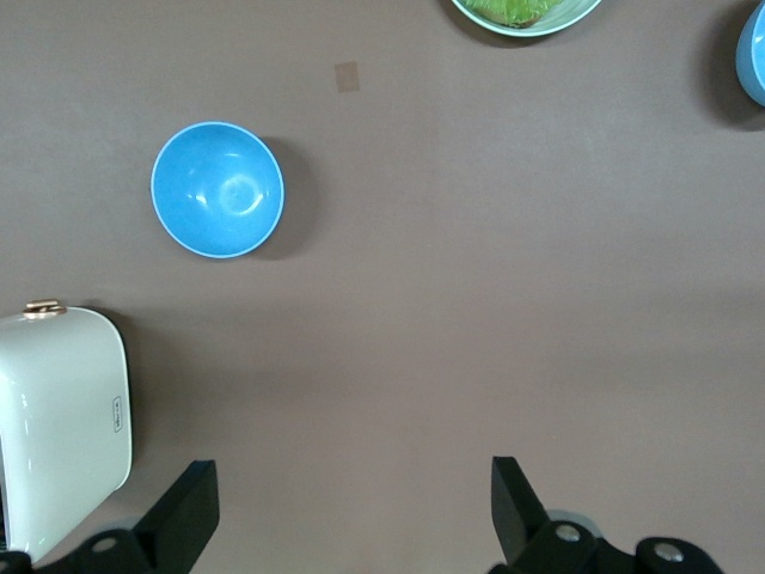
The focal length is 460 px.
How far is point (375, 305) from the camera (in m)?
0.539
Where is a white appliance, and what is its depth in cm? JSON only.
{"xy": [65, 401], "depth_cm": 44.8}
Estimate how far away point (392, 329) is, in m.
0.544
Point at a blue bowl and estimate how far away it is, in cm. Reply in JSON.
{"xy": [216, 176], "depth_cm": 50.6}
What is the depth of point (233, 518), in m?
0.589
